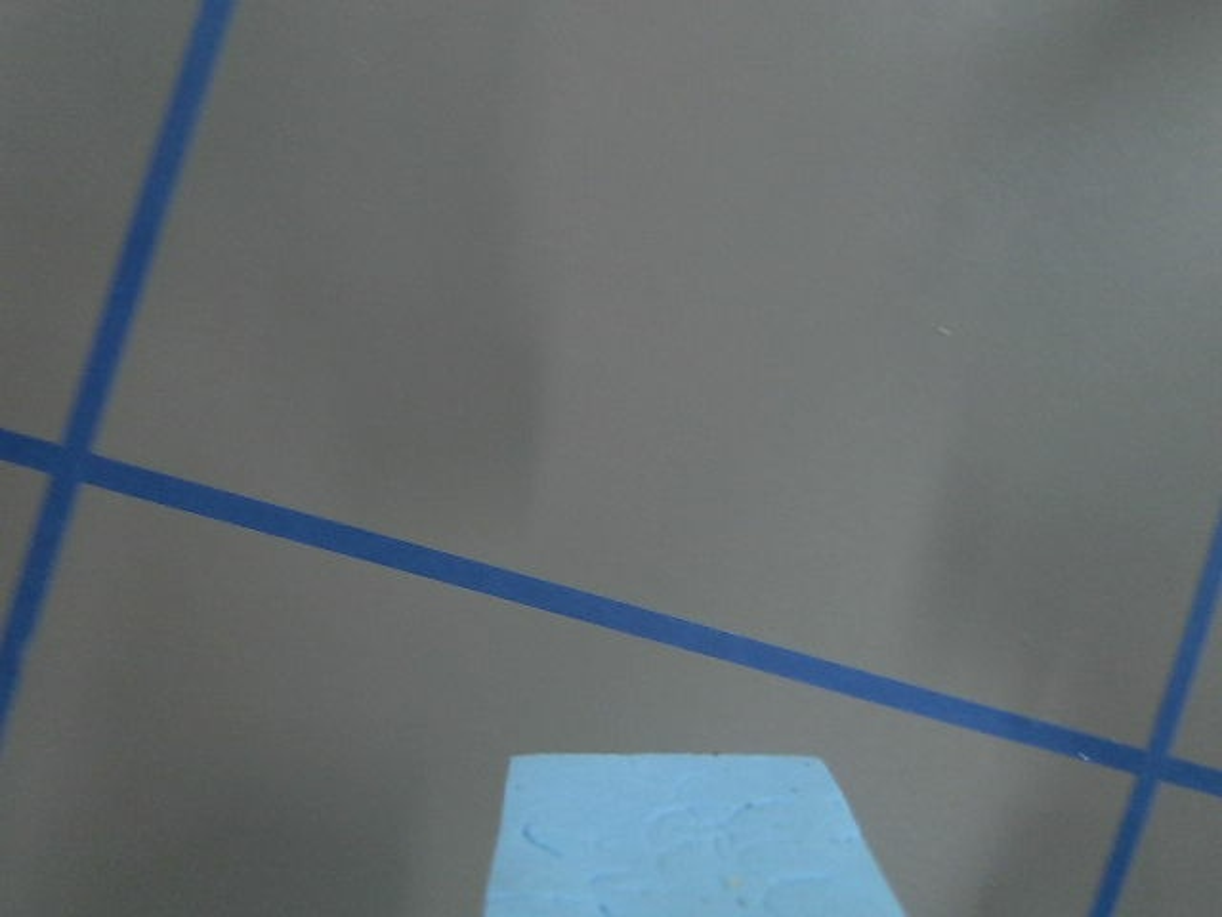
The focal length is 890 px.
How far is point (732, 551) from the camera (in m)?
0.313
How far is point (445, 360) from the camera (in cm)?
30.0
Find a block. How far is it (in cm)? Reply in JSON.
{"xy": [608, 835], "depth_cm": 13.8}
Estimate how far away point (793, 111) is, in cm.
30.7
